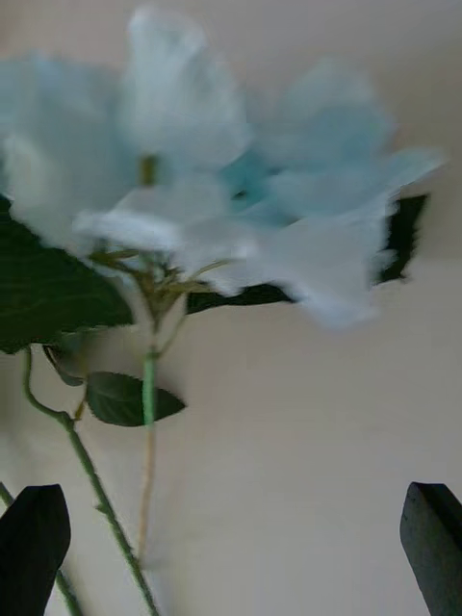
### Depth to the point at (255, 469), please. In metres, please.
0.209

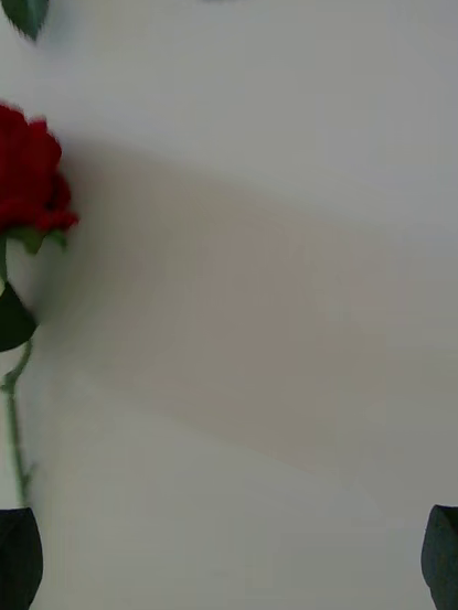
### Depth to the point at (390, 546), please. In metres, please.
0.224

